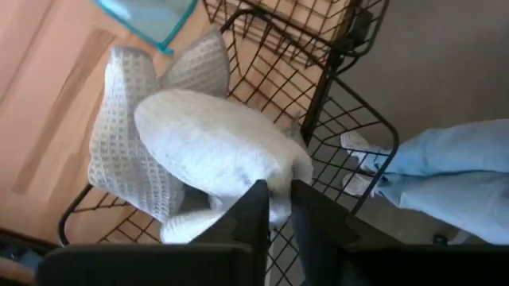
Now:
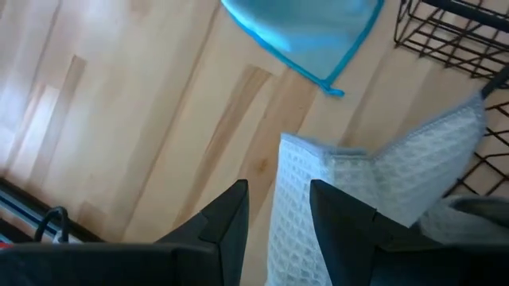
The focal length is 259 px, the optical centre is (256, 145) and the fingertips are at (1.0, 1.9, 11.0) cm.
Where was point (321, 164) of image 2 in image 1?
[115, 55]
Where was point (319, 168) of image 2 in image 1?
[114, 59]
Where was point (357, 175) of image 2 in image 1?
[138, 63]
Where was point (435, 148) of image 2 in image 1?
[195, 56]
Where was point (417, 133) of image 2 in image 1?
[187, 50]
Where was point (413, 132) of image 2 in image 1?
[186, 50]
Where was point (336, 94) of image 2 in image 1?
[168, 52]
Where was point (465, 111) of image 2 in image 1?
[210, 35]
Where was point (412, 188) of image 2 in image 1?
[183, 80]
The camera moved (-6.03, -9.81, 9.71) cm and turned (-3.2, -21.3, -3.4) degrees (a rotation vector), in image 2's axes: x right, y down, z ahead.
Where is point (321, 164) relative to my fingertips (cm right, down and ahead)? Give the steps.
In image 1: (115, 55)
Lens distortion: small
Corrected for the turn = (115, 55) rotated by (3.2, 21.3, 3.4) degrees = (227, 45)
Parallax in y = 45 − 164 = -119 px
Pixels from centre = 45 − 145 = -100 px
Depth = (focal length × move down − pixels from centre × move ahead) / parallax = (259 × (-9.81) − (-100) × 9.71) / (-119) = (-2540.79 − (-971)) / (-119) = -1569.79 / (-119) = 13.2 cm
Right of the camera = (x − centre x) × depth / focal length = (321 − 256) × 13.2 / 259 = 3.3 cm
Down from the camera = (y − centre y) × depth / focal length = (164 − 145) × 13.2 / 259 = 1.0 cm
From the fingertips = (right, down, depth) − fingertips = (3.3, 1.0, 13.2) − (1.0, 1.9, 11.0) = (2.3, -0.9, 2.2) cm
Between the fingers? no
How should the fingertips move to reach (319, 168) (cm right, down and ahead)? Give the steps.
In image 1: (114, 59)
Lens distortion: small
Corrected for the turn = (114, 59) rotated by (3.2, 21.3, 3.4) degrees = (226, 49)
Parallax in y = 49 − 168 = -119 px
Pixels from centre = 49 − 145 = -96 px
Depth = (focal length × move down − pixels from centre × move ahead) / parallax = (259 × (-9.81) − (-96) × 9.71) / (-119) = (-2540.79 − (-932.16)) / (-119) = -1608.63 / (-119) = 13.5 cm
Right of the camera = (x − centre x) × depth / focal length = (319 − 256) × 13.5 / 259 = 3.3 cm
Down from the camera = (y − centre y) × depth / focal length = (168 − 145) × 13.5 / 259 = 1.2 cm
From the fingertips = (right, down, depth) − fingertips = (3.3, 1.2, 13.5) − (1.0, 1.9, 11.0) = (2.3, -0.7, 2.5) cm
Between the fingers? no
